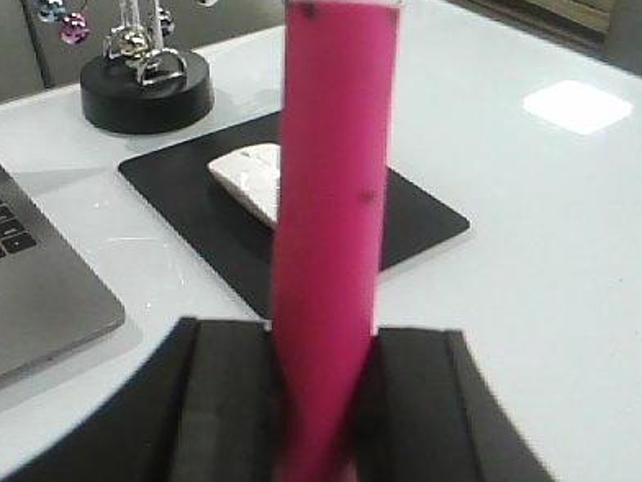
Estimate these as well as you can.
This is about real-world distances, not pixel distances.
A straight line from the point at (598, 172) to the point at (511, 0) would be 78.0 cm long.
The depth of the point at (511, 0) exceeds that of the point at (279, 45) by 51.6 cm.
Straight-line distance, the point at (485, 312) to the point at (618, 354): 7.3 cm.
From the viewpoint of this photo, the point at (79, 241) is 51.3 cm away.
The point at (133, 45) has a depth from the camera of 61.1 cm.
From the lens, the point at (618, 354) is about 43.6 cm away.
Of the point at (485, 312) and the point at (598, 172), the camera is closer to the point at (485, 312).
